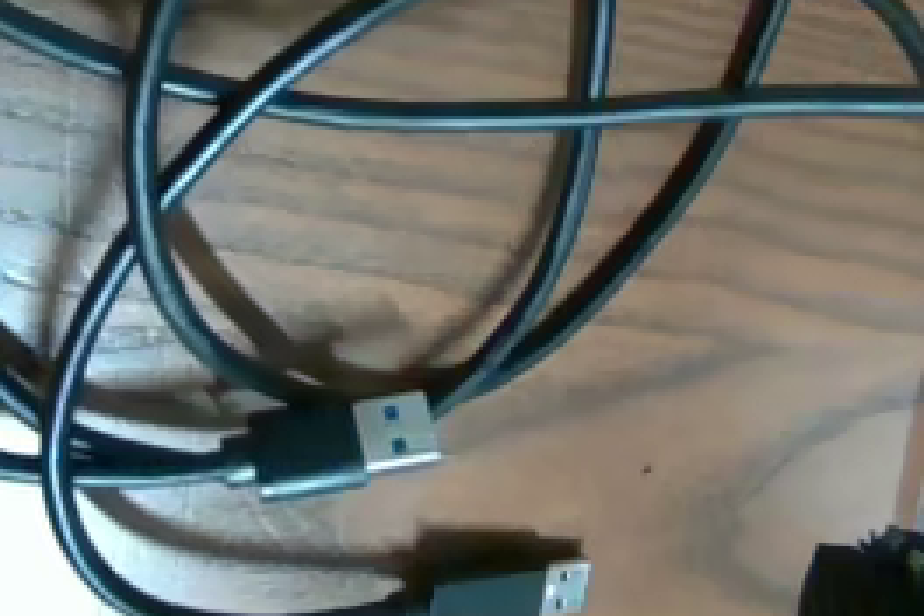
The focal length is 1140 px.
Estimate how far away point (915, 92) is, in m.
0.207
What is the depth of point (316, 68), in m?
0.180
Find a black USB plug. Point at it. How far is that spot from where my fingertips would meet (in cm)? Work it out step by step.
Where the fingertips would meet: pixel (284, 597), depth ≈ 9.5 cm
Black USB plug: pixel (313, 449), depth ≈ 18.4 cm
Forward = object depth - fingertip depth = 18.4 - 9.5 = 8.9 cm
Right of the fingertips ≈ 0.4 cm
Down from the fingertips ≈ 0.7 cm
Total distance = √(forward² + right² + down²) = √(8.9² + 0.4² + 0.7²) = 8.9 cm
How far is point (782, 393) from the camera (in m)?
0.237
